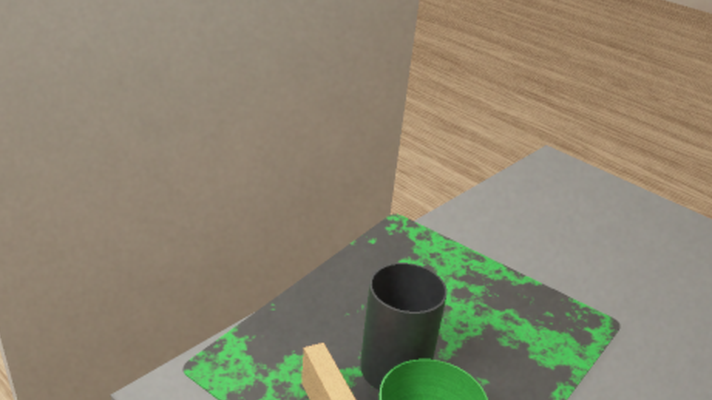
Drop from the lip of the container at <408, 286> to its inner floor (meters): 0.12 m
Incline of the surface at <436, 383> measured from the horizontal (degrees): 80 deg
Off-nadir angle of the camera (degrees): 56 deg
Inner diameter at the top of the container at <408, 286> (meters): 0.08 m
